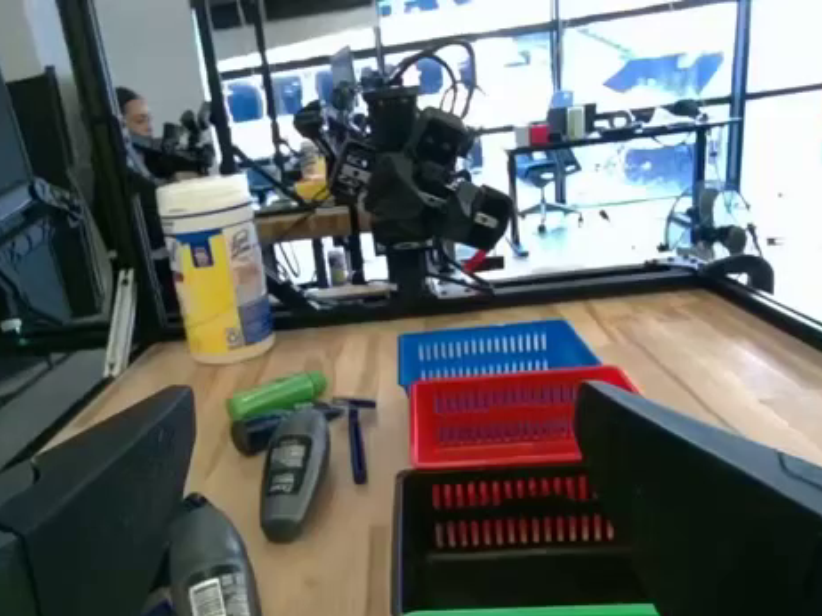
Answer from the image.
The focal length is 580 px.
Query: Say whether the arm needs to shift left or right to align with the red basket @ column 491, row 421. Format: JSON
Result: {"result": "right"}
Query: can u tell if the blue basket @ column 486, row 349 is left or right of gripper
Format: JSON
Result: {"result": "right"}
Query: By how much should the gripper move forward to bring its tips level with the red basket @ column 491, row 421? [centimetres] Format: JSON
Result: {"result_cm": 29.3}
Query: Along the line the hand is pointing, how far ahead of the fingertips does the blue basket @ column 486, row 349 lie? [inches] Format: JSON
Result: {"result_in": 15.7}
